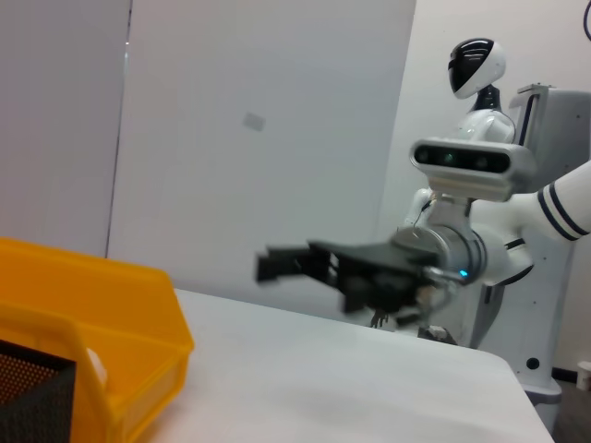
Less than 1900 millimeters between the lens and the spot at pixel (x=515, y=52)? (Y/N)
N
Less than 520 millimeters between the lens and the spot at pixel (x=134, y=168)? (Y/N)
N
Less than 2000 millimeters between the lens and the spot at pixel (x=112, y=234)? (Y/N)
Y
